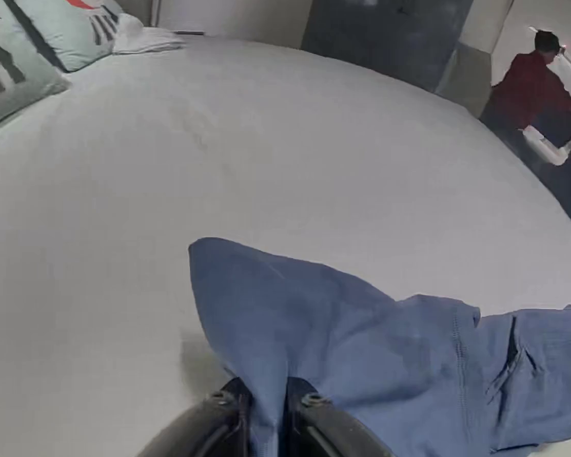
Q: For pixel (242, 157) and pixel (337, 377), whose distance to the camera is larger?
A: pixel (242, 157)
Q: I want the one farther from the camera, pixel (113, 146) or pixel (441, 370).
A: Farther: pixel (113, 146)
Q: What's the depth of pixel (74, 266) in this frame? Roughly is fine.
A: I'd say 0.19m.
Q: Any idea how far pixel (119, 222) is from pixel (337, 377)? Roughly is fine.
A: Estimated: 0.21m.
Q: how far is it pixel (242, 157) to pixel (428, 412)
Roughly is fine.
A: I get 0.31m.
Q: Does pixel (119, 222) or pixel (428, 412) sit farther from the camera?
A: Pixel (119, 222), I'd say.
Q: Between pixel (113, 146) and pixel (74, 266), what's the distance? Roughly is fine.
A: I get 0.19m.
